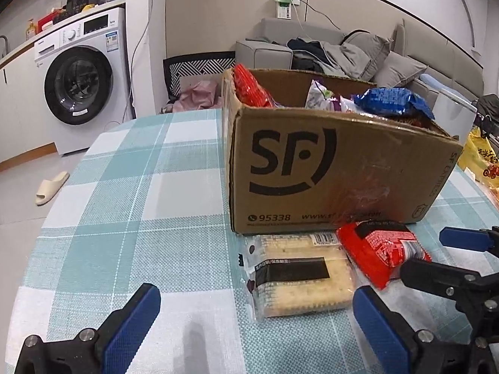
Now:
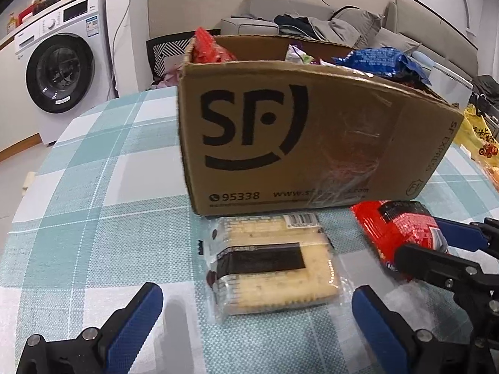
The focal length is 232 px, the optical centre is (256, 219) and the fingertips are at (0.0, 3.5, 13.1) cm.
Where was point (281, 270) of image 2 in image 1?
[310, 279]
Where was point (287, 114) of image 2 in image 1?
[319, 151]
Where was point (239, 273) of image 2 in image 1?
[276, 281]
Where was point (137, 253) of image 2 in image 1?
[179, 264]
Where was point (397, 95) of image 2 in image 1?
[406, 134]
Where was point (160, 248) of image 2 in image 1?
[201, 260]
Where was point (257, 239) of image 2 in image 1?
[289, 253]
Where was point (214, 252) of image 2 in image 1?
[252, 264]
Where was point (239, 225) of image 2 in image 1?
[273, 242]
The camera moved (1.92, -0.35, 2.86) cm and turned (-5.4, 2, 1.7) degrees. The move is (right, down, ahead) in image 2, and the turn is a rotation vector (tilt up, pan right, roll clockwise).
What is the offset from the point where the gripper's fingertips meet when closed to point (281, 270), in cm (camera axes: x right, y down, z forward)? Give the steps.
Same point in image 1: (310, 279)
Lens distortion: too large to triangulate
Depth ≈ 13.7 cm
Right of the camera = (x − centre x) × depth ÷ focal length = (281 − 256) × 13.7 ÷ 232 = 1.5 cm
Down from the camera = (y − centre y) × depth ÷ focal length = (270 − 219) × 13.7 ÷ 232 = 3.0 cm
Offset = (right, down, depth) − fingertips = (1.5, 3.0, 13.7) − (0.0, 3.5, 13.1) = (1.5, -0.5, 0.6) cm
Between the fingers? maybe
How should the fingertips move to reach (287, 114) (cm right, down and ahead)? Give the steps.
Same point in image 1: (319, 151)
Lens distortion: too large to triangulate
Depth ≈ 11.5 cm
Right of the camera ≈ 1.6 cm
Down from the camera ≈ -5.6 cm
Offset = (right, down, depth) − fingertips = (1.6, -5.6, 11.5) − (0.0, 3.5, 13.1) = (1.6, -9.1, -1.6) cm
Between the fingers? no
